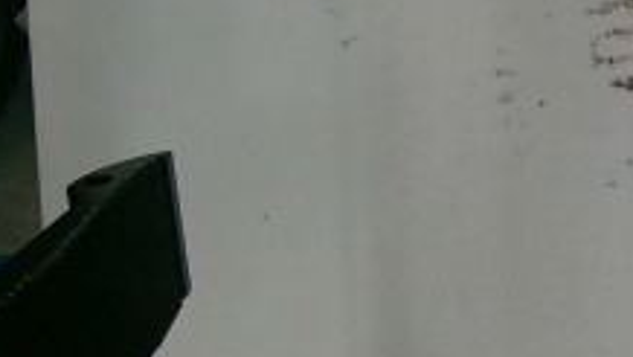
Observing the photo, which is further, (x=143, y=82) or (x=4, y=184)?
(x=4, y=184)

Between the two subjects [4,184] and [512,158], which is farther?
[4,184]

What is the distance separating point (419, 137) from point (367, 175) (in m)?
0.026

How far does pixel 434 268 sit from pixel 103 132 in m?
0.140

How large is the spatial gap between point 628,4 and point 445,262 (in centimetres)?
13.4

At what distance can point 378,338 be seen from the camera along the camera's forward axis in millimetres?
253

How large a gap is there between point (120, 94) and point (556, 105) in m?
0.174

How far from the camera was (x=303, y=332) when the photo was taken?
0.254 meters

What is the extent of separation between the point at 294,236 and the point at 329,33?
0.082 m

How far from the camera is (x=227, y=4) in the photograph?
256 millimetres

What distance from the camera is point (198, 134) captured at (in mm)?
257

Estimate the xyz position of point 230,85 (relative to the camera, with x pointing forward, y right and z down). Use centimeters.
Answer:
(25.6, -3.3, -3.7)

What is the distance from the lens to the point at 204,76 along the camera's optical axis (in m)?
0.257

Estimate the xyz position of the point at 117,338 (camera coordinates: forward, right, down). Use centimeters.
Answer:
(8.7, -2.5, 2.0)

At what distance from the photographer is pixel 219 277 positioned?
25.6cm

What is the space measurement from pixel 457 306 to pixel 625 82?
0.384 ft

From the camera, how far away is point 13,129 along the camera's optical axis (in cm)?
36.5

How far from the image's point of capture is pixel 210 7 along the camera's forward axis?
0.256 metres

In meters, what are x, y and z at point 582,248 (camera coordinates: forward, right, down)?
(0.249, 0.109, 0.029)

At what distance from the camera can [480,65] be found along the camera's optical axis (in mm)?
251

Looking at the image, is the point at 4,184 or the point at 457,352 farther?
the point at 4,184
